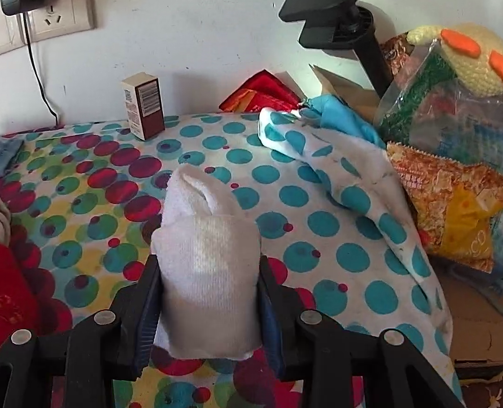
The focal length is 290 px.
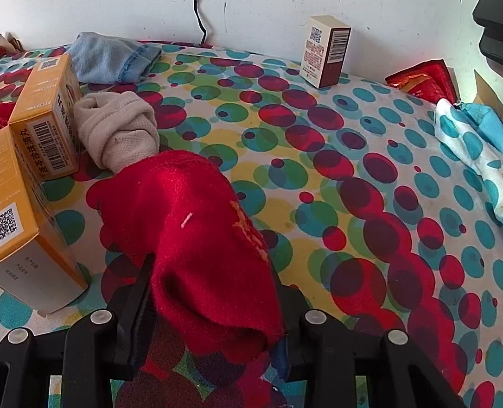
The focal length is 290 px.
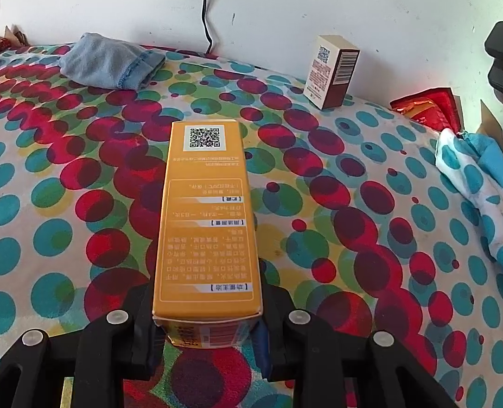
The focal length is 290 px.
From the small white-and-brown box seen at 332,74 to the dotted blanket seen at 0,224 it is 0.26 m.
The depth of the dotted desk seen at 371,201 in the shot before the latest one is 0.17 m.
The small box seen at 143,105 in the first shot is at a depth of 0.24 m.
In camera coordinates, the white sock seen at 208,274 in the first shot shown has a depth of 0.09 m.
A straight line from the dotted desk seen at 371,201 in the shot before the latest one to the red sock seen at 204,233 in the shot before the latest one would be 0.13 m long.
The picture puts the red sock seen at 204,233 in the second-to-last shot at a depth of 0.08 m.
